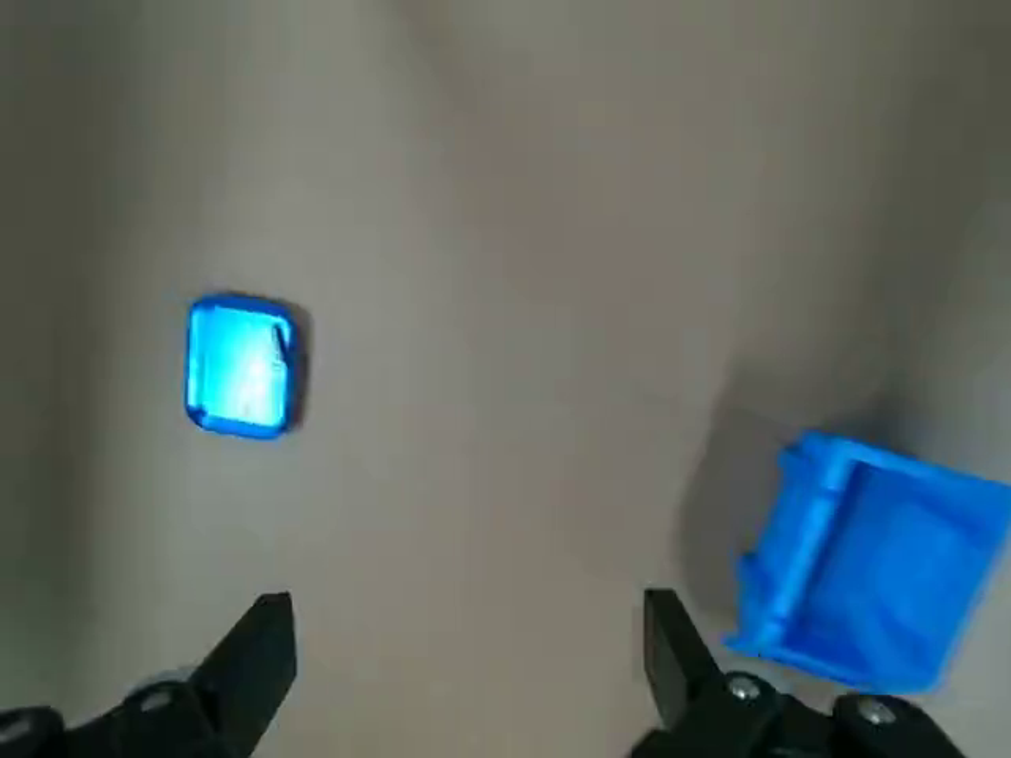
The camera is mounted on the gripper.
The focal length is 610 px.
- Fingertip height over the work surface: 31.1 cm
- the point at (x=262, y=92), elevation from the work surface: 0.0 cm
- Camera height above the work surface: 45.4 cm
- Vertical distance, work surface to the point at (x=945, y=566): 4.6 cm
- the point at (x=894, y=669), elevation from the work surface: 4.3 cm
